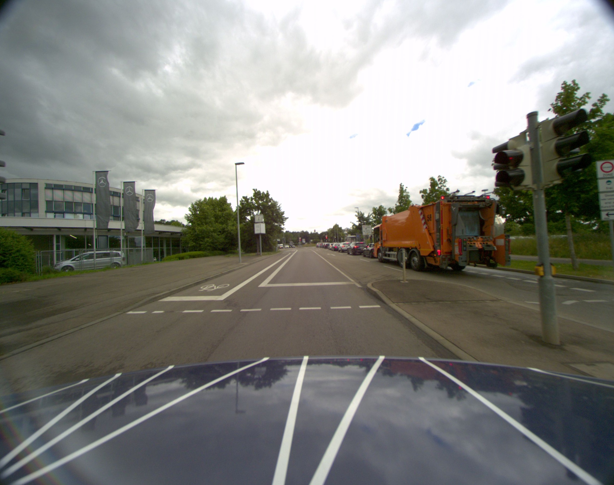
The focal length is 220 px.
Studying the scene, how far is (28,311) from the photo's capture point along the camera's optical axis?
608 cm

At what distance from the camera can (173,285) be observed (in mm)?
9029

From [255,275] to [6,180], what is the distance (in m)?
45.9

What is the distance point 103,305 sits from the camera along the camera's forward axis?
6.31 metres

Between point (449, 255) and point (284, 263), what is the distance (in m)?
12.7

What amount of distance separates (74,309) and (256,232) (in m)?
28.9

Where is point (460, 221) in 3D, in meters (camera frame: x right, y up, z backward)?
(6.23, 0.86, -9.14)

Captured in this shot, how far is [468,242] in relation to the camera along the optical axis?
873 centimetres

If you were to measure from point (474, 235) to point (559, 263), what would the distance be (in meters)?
6.42

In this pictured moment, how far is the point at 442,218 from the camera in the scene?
930 centimetres

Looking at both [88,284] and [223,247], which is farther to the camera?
[223,247]

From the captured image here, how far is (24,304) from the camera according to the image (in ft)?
23.0

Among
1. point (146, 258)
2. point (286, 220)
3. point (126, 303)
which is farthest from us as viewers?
point (286, 220)

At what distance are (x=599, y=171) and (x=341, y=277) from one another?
9721mm

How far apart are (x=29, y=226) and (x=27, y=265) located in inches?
707

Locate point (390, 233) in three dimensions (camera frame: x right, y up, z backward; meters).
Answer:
(5.39, 0.61, -14.60)

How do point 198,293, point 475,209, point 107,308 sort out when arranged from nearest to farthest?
1. point 107,308
2. point 198,293
3. point 475,209

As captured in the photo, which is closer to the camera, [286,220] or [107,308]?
[107,308]

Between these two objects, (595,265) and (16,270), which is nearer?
(595,265)

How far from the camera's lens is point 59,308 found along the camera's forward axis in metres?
6.32

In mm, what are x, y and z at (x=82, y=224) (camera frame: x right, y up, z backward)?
(-27748, 2271, -27746)

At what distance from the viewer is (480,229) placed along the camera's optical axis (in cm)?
945

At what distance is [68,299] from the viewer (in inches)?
291
